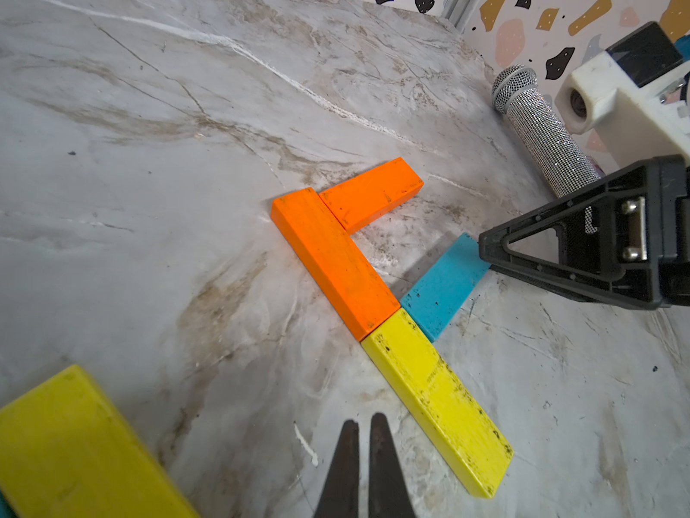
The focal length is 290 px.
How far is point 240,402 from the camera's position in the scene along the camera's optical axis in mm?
127

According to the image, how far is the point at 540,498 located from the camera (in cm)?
15.0

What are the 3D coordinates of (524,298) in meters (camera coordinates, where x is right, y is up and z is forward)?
(0.142, -0.029, 0.224)

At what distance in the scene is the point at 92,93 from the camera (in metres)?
0.18

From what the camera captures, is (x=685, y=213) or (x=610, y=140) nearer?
(x=685, y=213)

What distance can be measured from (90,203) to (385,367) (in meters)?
0.17

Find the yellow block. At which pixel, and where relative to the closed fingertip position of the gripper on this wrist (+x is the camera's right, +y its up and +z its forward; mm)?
(437, 404), offset (43, -14, 48)

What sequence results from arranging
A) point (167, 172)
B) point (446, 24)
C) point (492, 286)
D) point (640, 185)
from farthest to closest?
point (446, 24)
point (492, 286)
point (167, 172)
point (640, 185)

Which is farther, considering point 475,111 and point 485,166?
point 475,111

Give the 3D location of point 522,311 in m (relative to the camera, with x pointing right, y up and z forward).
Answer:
(0.135, -0.038, 0.216)

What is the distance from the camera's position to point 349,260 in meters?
0.17

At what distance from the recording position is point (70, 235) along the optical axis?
0.14 metres

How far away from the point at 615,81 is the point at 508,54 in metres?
0.43

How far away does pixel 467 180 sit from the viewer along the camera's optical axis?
279 millimetres

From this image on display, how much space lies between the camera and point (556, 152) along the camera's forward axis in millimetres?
313

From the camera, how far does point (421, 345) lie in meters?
0.15

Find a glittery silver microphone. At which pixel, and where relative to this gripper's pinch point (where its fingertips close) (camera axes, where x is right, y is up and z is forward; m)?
[545,134], offset (0.222, 0.183, 0.229)

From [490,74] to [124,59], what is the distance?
46.4 centimetres

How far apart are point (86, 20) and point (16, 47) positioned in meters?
0.05
